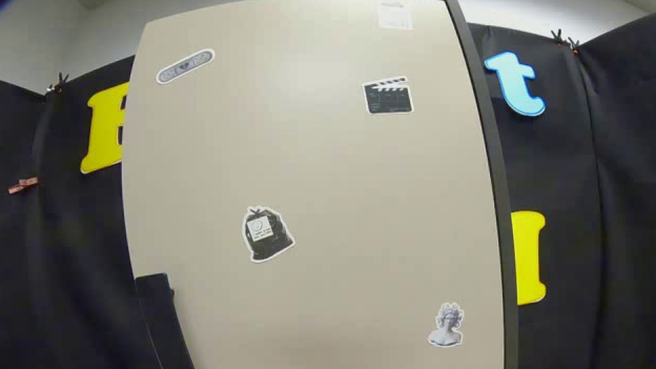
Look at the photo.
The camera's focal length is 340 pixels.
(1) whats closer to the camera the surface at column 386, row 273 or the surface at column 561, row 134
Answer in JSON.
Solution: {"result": "surface at column 386, row 273"}
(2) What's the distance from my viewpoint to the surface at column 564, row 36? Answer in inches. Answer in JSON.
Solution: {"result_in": 42.3}
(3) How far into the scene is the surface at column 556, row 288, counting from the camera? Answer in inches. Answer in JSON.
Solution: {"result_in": 35.3}
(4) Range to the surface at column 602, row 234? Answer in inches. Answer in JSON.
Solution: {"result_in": 36.2}
